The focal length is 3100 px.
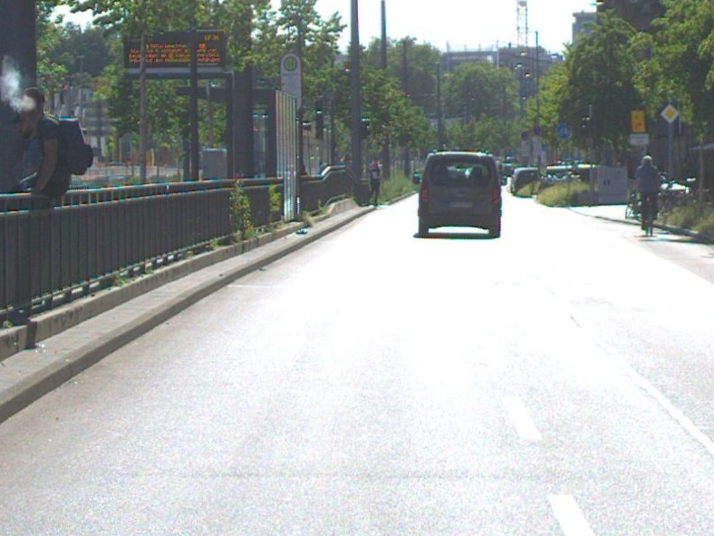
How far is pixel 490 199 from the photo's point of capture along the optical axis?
6542cm

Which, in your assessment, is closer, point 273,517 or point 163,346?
point 273,517

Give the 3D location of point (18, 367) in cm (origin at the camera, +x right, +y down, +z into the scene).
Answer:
(-229, 67, 2107)

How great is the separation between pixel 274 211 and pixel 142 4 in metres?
8.81

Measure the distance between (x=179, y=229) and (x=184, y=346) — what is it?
9598 millimetres

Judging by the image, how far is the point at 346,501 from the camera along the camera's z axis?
46.8 ft

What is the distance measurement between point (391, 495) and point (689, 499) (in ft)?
4.61

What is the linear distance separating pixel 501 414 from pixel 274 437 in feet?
6.80

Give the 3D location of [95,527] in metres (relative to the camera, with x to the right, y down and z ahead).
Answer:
(-1.10, 1.09, 13.15)

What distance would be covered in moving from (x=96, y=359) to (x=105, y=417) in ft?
12.3

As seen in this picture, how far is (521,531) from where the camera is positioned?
13095 mm

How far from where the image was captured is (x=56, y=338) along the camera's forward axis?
23343mm

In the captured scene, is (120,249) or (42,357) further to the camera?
(120,249)

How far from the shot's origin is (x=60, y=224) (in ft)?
80.4

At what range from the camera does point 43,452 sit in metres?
16.5

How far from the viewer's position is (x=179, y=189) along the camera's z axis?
35072mm

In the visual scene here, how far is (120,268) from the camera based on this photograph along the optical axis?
29.0 metres

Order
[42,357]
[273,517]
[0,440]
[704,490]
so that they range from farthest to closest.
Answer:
[42,357]
[0,440]
[704,490]
[273,517]

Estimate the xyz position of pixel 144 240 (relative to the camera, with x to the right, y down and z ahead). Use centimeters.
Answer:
(-213, -27, 3116)

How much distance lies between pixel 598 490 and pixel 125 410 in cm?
518

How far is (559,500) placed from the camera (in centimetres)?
1440

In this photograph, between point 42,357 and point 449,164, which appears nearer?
point 42,357

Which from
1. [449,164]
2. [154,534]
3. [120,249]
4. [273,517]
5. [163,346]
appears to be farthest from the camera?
[449,164]
